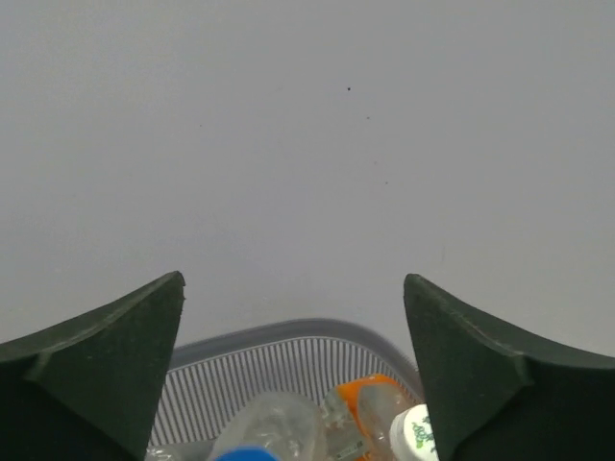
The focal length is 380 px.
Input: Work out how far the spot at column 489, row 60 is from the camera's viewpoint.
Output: 0.32 m.
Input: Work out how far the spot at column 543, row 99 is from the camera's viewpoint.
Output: 0.34 m.
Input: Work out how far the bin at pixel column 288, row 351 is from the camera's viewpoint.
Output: 0.34 m.
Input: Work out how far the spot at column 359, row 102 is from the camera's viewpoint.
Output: 0.33 m.
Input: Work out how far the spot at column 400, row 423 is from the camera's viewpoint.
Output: 0.19 m.
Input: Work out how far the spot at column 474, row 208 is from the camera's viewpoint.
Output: 0.37 m.
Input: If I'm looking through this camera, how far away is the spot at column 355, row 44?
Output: 0.31 m.
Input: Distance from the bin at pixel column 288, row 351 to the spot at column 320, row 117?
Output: 0.21 m.
